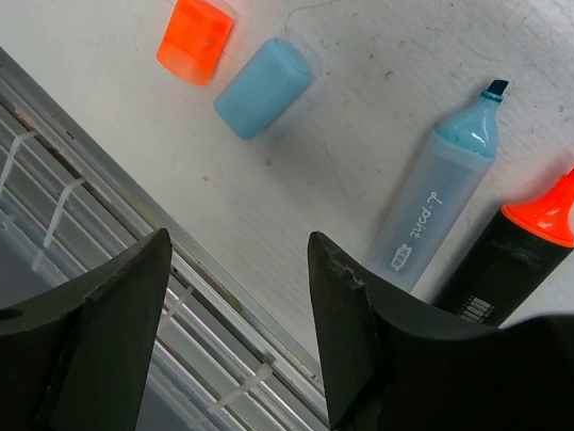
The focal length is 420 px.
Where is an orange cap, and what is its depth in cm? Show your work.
Position in the image: (197, 30)
Opposite edges: (179, 75), (208, 3)
Size in the image = sqrt((208 - 179)^2 + (75 - 3)^2) = 78 px
Physical size ≈ 3.2 cm
Depth = focal length * physical size / size in the image = 420 * 3.2 / 78 = 17.2 cm
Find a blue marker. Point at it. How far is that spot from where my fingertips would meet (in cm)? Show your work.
Where the fingertips would meet: at (238, 240), depth ≈ 14.9 cm
Blue marker: at (455, 160), depth ≈ 15.0 cm
Forward = object depth - fingertip depth = 15.0 - 14.9 = 0.1 cm
Right of the fingertips ≈ 7.8 cm
Down from the fingertips ≈ -2.9 cm
Distance = sqrt(forward^2 + right^2 + down^2) = sqrt(0.1^2 + 7.8^2 + (-2.9)^2) = 8.3 cm
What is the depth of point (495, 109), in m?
0.144
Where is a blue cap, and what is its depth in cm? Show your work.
Position in the image: (275, 76)
Opposite edges: (226, 124), (299, 52)
Size in the image = sqrt((299 - 226)^2 + (124 - 52)^2) = 103 px
Physical size ≈ 4.2 cm
Depth = focal length * physical size / size in the image = 420 * 4.2 / 103 = 17.1 cm
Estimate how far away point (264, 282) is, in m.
0.226
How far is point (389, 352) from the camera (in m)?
0.063
